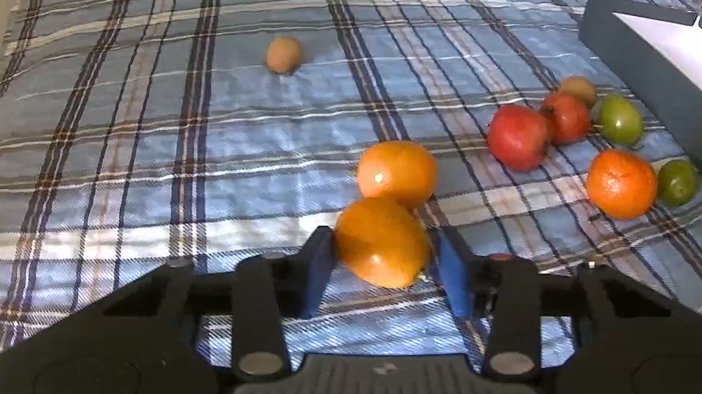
The physical width of the smooth oval orange seen at 380,242 comes out to 3.6 cm.
Out of the smooth oval orange seen at 380,242 and the oval orange fruit seen at 620,177, closest to the camera is the smooth oval orange.
The z-distance from the camera to the blue plaid bedcloth is 20.5 cm.
